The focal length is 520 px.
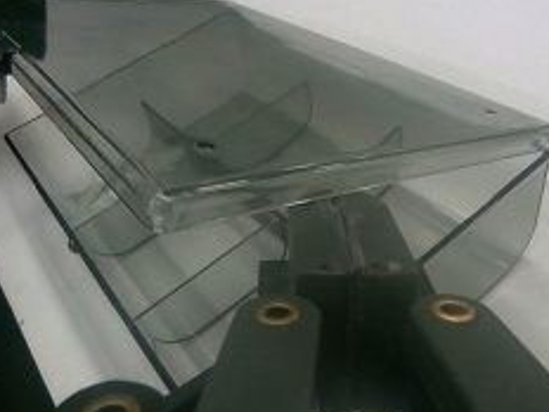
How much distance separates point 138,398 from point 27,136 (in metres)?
0.21

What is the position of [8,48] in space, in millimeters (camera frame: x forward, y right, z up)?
(181, -90, 53)

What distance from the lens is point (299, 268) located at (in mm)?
82

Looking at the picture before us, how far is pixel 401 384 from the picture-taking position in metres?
0.08

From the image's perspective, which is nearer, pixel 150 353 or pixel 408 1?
pixel 150 353

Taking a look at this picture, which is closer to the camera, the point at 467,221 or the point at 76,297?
the point at 467,221

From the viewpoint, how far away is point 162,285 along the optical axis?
0.669ft

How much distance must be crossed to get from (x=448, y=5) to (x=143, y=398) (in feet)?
1.03

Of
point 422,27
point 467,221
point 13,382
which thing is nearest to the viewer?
point 467,221

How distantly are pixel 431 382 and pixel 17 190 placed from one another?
0.27 meters

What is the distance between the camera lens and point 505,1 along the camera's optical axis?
0.987 feet

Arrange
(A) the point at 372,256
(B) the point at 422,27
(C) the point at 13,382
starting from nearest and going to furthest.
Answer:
1. (A) the point at 372,256
2. (C) the point at 13,382
3. (B) the point at 422,27

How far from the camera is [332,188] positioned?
0.340ft

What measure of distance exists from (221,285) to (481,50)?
0.19 metres

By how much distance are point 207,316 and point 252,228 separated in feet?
0.14

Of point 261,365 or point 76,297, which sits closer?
point 261,365

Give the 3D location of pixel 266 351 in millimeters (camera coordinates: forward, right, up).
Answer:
(64, -1, -18)

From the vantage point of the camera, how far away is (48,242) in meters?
0.24

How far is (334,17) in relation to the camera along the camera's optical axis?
33.4cm

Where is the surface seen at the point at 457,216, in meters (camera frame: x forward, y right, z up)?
(0.193, 0.070, -0.004)

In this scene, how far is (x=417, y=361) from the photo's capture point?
0.221 feet

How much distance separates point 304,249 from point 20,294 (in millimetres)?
180

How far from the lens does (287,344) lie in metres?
0.07
